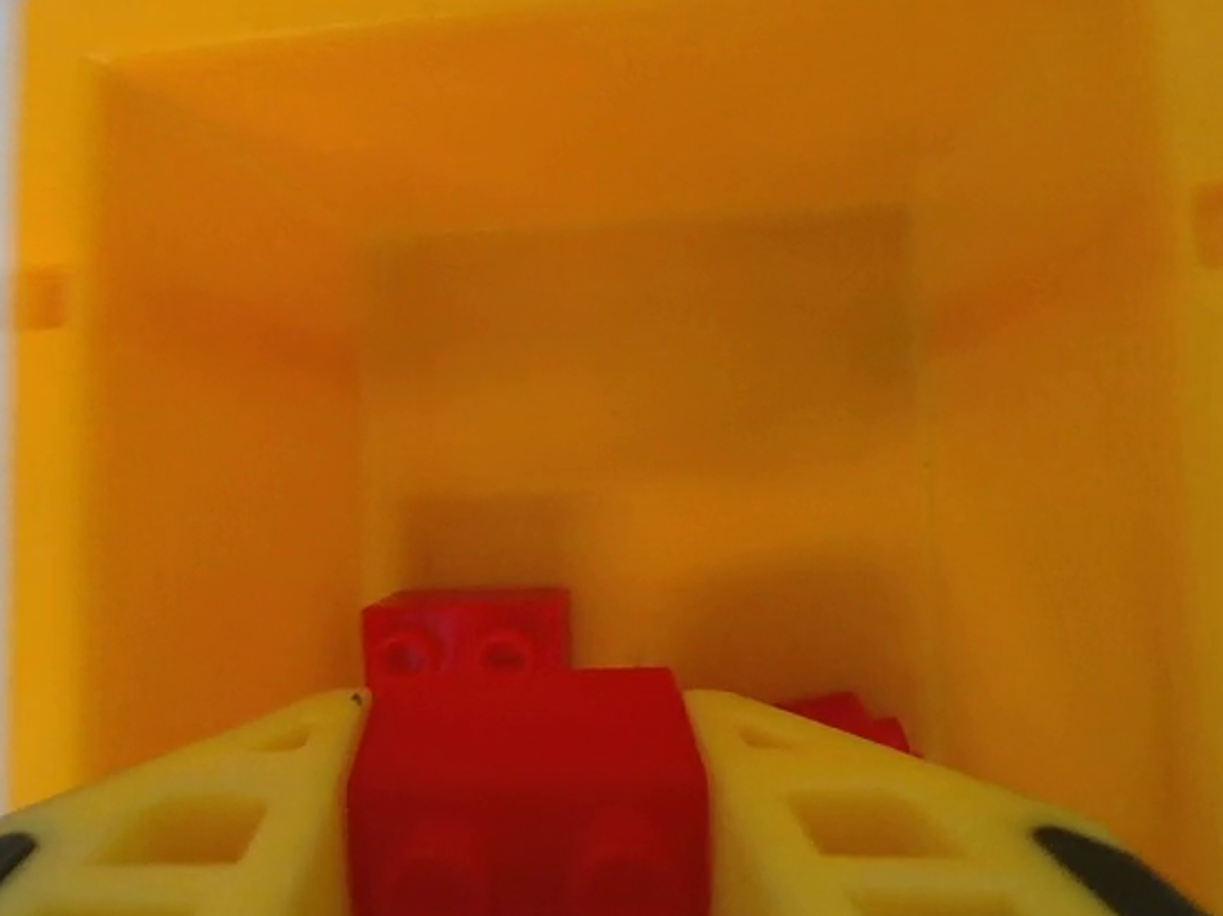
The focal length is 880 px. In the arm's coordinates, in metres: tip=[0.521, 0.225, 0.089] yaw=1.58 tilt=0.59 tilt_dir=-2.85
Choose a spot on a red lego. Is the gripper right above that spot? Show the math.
Red lego: at (525, 767)
Going straight down, the gripper lands at: (527, 740)
Gap right in the image: about 0.003 m
Gap up in the image: about 0.003 m
Image right, in the arm's axes = (cos(yaw), sin(yaw)) = (cos(1.58), sin(1.58)) = (-0.009, 1.000)
Image up, in the arm's axes = (-sin(yaw), cos(yaw)) = (-1.000, -0.009)
Move = gap right * image right + gap up * image up = 0.003 * (-0.009, 1.000) + 0.003 * (-1.000, -0.009) = (-0.003, 0.003) m
Goal = tip + move = (0.521, 0.225) + (-0.003, 0.003) = (0.518, 0.228) m
Length of the move = sqrt((-0.003)^2 + 0.003^2) = 0.004 m
Lined up (within 0.02 m)? 0.004 < 0.02, so yes
